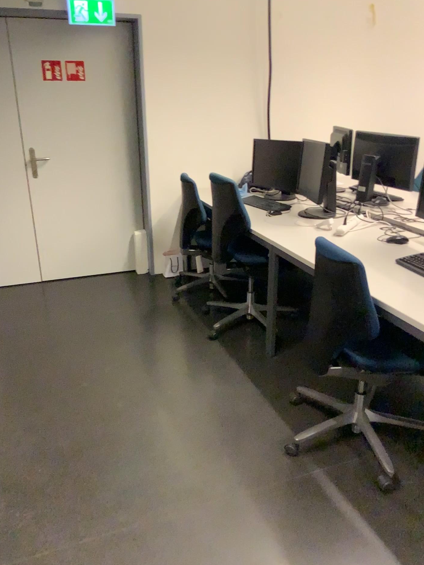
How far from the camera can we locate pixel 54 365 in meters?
2.81

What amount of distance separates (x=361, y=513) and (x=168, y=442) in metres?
0.86

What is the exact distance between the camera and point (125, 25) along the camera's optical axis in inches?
140

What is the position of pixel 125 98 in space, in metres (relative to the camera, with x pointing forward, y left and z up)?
(3.82, 0.69, 1.47)

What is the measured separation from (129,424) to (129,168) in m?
2.39

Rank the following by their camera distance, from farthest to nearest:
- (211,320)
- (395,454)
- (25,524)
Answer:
(211,320) → (395,454) → (25,524)

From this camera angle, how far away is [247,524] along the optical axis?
1783 mm

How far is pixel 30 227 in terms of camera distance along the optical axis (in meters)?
3.90

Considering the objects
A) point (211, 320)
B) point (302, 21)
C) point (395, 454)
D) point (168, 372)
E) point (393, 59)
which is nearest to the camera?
point (395, 454)

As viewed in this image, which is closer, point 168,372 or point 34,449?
point 34,449

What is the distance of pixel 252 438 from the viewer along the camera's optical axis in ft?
7.30

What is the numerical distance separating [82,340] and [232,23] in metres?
2.68

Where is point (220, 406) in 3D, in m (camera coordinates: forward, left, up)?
(2.46, -0.04, -0.63)

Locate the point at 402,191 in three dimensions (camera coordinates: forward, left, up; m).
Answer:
(3.32, -1.31, 0.63)

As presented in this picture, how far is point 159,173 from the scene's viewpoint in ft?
12.9

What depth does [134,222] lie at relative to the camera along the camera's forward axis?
4.16 metres

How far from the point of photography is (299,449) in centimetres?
211

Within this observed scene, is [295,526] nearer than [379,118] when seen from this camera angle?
Yes

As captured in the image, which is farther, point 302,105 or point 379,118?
point 379,118

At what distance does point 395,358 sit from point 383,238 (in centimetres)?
95

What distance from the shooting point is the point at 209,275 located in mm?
3148

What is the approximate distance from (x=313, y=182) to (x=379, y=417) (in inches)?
55.9

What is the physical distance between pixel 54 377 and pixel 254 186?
208cm
